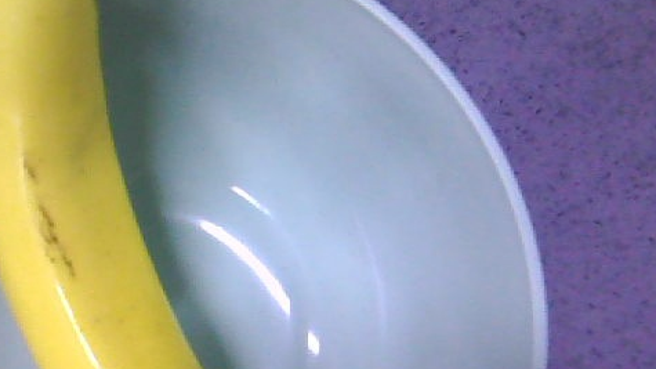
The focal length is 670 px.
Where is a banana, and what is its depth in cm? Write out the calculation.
Pixel: (120, 368)
Endpoints: (14, 313), (154, 266)
Apparent span = √((154 − 14)² + (313 − 266)²) = 148 px
Physical span ≈ 4.0 cm
Distance from the camera = focal length × physical span / apparent span = 670 × 4.0 / 148 = 18.1 cm
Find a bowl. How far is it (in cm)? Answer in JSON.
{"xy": [332, 213], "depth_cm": 22.3}
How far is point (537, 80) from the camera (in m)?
0.30
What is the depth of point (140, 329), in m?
0.18
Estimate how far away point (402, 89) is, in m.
0.18
